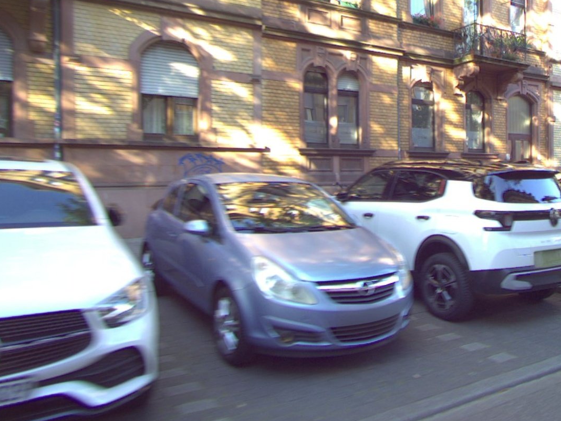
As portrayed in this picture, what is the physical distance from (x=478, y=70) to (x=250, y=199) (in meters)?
11.1

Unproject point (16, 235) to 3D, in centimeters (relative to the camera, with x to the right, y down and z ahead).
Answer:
(-167, 15, 363)

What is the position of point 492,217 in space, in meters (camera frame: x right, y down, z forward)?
(2.12, 0.08, 5.00)

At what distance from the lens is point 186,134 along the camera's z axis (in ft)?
37.5

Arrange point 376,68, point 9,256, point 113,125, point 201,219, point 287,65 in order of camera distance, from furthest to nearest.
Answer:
1. point 376,68
2. point 287,65
3. point 113,125
4. point 201,219
5. point 9,256

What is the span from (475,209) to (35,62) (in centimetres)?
846

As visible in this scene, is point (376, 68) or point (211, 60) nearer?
point (211, 60)

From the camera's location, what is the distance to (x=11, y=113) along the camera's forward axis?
1015 centimetres

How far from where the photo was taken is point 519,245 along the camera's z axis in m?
4.92

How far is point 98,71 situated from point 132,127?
3.85ft

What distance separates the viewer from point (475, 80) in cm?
1508

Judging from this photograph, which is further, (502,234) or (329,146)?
(329,146)

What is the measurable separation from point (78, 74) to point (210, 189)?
247 inches

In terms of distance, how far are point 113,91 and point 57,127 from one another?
1.19 meters

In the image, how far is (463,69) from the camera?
14381mm

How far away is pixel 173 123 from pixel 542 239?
27.1 ft

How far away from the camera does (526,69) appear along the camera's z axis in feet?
52.2

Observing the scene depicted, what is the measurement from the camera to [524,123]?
1707 cm

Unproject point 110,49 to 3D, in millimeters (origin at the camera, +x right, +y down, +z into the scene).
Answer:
(-3249, -3011, 10453)

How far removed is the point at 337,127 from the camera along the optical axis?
12781 mm

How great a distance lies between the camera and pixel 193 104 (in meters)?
11.5

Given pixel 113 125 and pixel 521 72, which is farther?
pixel 521 72

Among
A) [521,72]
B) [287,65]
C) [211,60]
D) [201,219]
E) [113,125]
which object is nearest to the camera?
[201,219]
